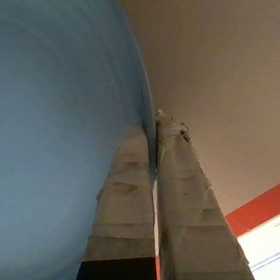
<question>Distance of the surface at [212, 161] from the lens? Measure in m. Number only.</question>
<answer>0.126</answer>
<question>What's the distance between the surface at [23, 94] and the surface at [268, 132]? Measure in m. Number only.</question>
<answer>0.115</answer>
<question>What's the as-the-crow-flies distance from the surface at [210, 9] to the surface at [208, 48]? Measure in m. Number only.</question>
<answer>0.013</answer>
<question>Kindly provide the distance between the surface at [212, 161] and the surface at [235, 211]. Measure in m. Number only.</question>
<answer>0.021</answer>
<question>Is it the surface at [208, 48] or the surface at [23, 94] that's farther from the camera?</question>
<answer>surface at [23, 94]</answer>
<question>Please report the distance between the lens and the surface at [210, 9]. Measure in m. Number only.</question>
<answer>0.113</answer>
